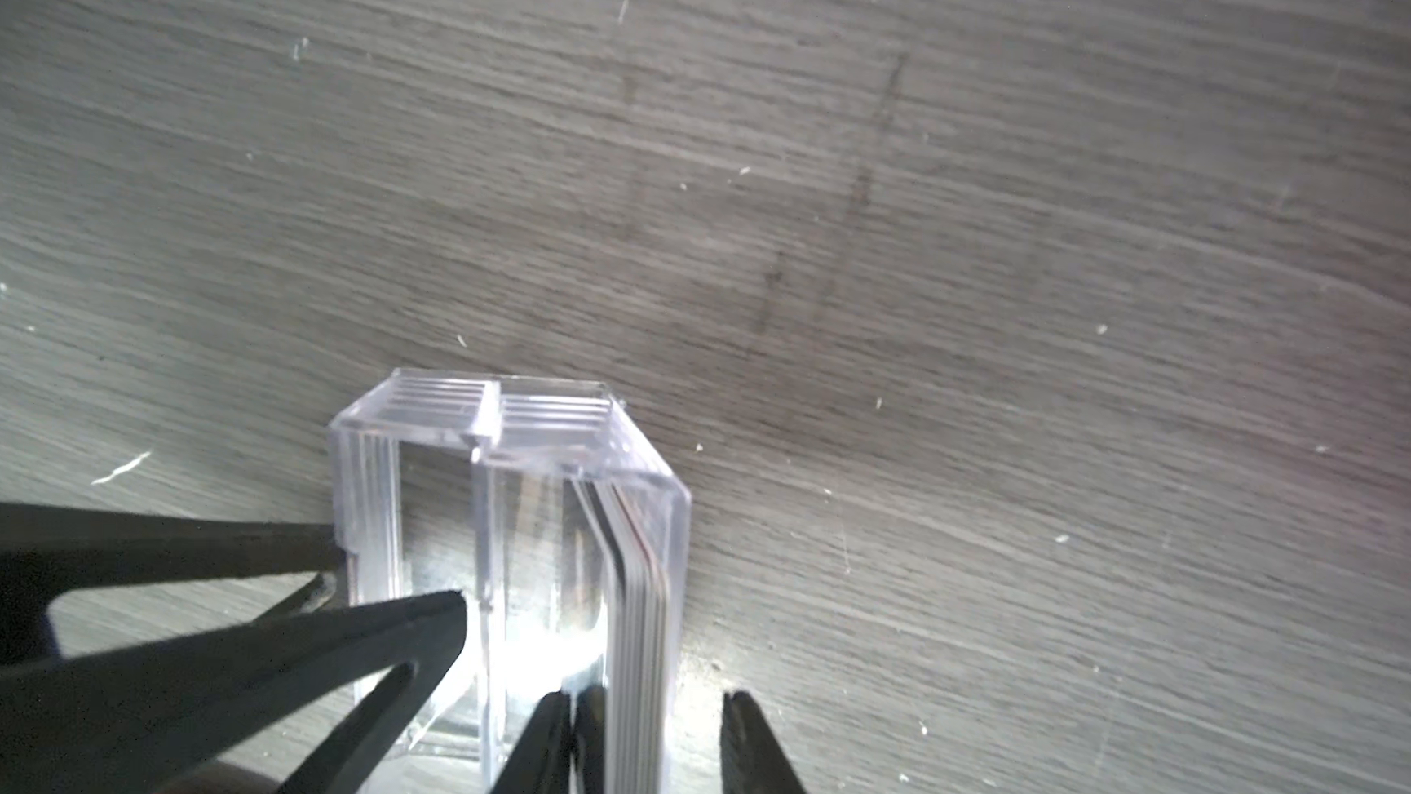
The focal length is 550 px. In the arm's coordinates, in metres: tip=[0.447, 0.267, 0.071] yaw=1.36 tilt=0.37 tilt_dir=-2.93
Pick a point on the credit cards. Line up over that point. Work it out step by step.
Credit cards: pixel (634, 654)
Where the gripper would land: (652, 718)
Gap right in the image ≈ -0.003 m
Gap up in the image ≈ 0.012 m
Image right, in the arm's axes = (cos(yaw), sin(yaw)) = (cos(1.36), sin(1.36)) = (0.209, 0.978)
Image up, in the arm's axes = (-sin(yaw), cos(yaw)) = (-0.978, 0.209)
Move = gap right × image right + gap up × image up = -0.003 × (0.209, 0.978) + 0.012 × (-0.978, 0.209) = (-0.012, 0.000) m
Target = tip + move = (0.447, 0.267) + (-0.012, 0.000) = (0.435, 0.267) m
Length of the move = √((-0.012)² + 0.000²) = 0.012 m
Lined up before the move (within 0.02 m)? 0.012 < 0.02, so yes
